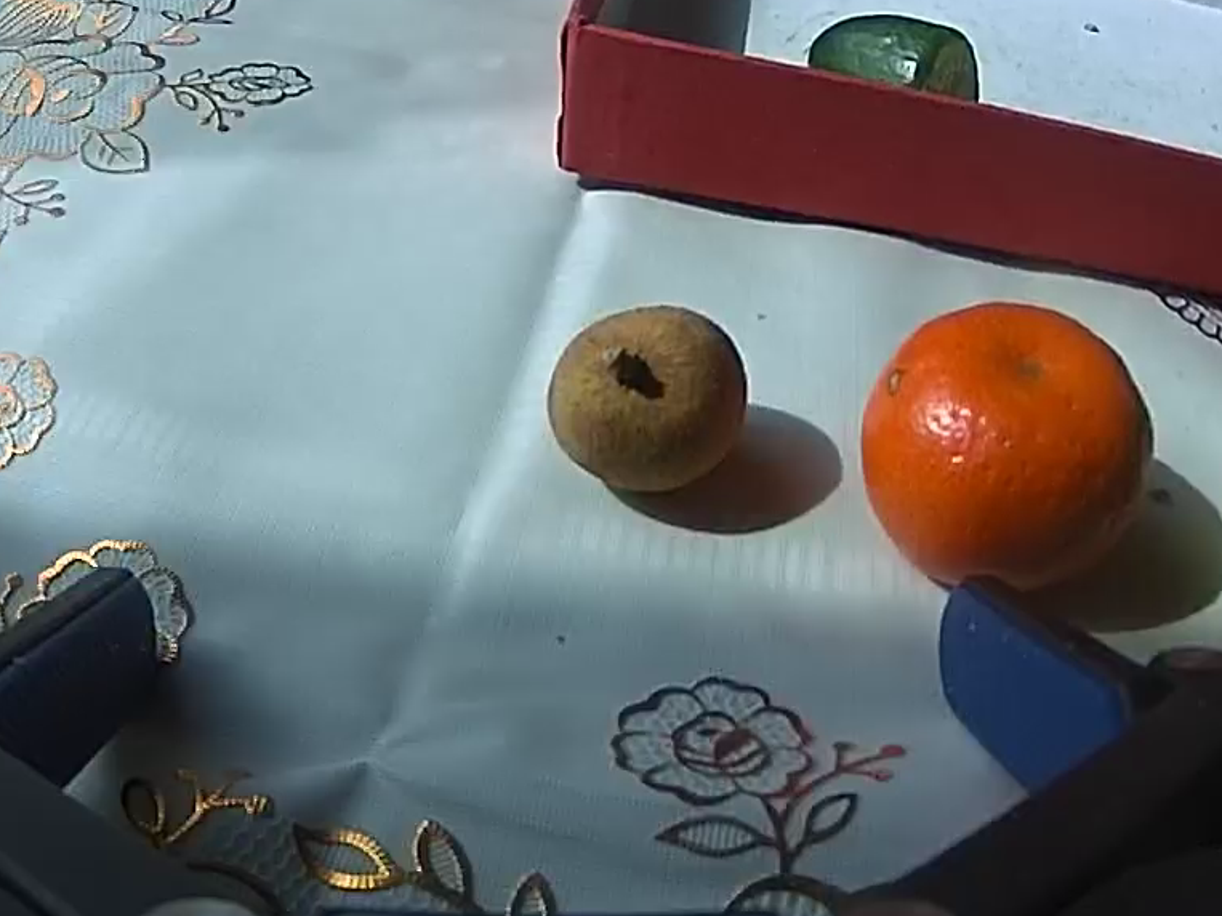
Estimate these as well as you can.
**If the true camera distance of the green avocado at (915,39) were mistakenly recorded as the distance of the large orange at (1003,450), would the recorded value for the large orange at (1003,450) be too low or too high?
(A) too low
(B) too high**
B

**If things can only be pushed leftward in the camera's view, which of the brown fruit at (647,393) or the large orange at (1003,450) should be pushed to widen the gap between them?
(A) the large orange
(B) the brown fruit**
B

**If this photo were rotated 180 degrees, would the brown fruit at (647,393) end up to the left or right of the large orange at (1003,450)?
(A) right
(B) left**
A

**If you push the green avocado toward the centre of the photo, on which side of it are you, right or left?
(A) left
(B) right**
B

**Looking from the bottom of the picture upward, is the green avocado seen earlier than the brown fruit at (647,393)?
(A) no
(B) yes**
A

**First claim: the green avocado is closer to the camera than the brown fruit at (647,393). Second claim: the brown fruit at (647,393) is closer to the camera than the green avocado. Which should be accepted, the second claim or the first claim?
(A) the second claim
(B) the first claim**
A

